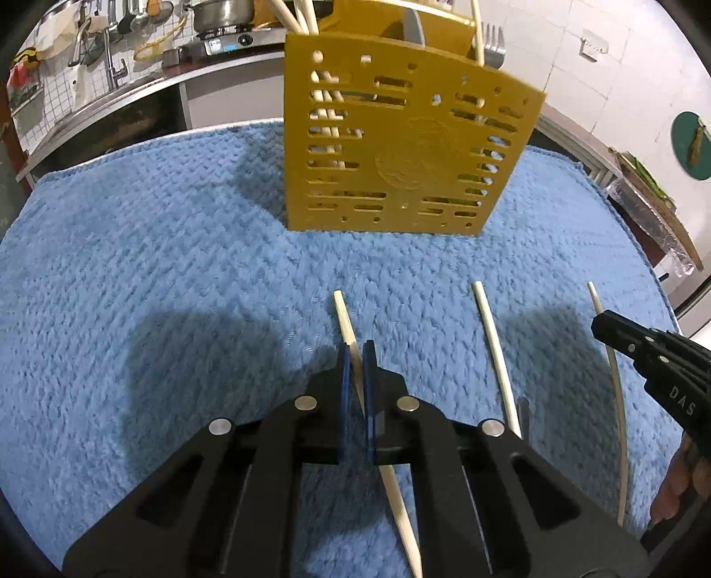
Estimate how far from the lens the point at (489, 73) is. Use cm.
9.8 centimeters
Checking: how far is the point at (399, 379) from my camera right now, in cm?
9.5 centimeters
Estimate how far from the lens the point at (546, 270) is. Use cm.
19.8 centimeters
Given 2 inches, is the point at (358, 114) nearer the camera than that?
No
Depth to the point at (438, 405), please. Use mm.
129 millimeters
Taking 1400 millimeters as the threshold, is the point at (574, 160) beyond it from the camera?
No
